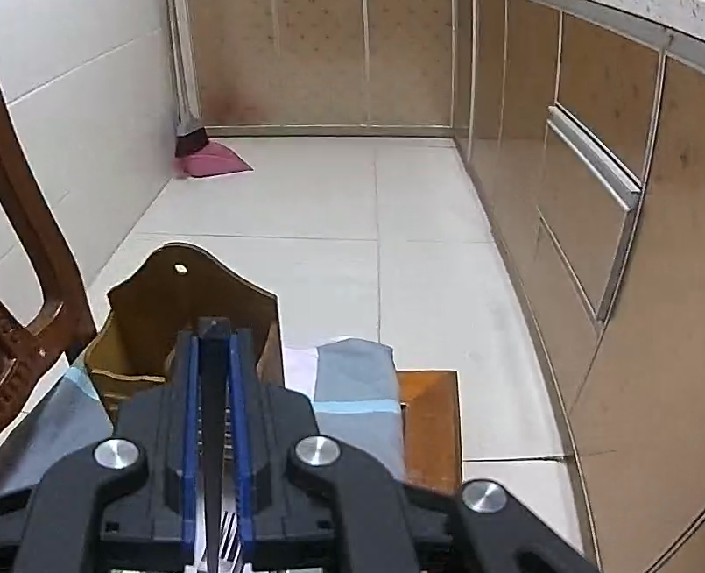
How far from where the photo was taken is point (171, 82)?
74.69 inches

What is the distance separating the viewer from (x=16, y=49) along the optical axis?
919 millimetres

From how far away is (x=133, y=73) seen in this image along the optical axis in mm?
1558

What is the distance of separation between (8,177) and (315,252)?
118.5 cm

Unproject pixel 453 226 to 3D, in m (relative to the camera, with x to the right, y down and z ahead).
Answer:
(0.325, -0.182, 1.696)

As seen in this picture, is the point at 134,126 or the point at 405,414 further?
the point at 134,126

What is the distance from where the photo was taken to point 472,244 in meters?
1.606

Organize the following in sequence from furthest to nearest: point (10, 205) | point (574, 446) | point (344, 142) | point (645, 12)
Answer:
1. point (344, 142)
2. point (574, 446)
3. point (645, 12)
4. point (10, 205)

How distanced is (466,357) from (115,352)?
940 mm

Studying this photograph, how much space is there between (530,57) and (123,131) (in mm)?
1219

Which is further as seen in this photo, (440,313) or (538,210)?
(440,313)

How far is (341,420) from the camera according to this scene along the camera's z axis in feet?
1.634

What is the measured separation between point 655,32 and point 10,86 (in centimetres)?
120.9

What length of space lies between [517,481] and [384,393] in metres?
0.574

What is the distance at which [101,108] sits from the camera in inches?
53.41

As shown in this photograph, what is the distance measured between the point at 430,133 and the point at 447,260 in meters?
0.971

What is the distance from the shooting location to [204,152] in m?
2.030

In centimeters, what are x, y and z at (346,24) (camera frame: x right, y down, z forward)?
(1.3, -106.3, 203.1)

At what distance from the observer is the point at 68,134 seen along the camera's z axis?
1.200 metres

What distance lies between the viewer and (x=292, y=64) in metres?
2.143

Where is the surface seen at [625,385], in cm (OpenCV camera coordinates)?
(43.1, 16.2, 75.2)

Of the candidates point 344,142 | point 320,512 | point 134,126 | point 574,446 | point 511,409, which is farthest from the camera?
point 344,142
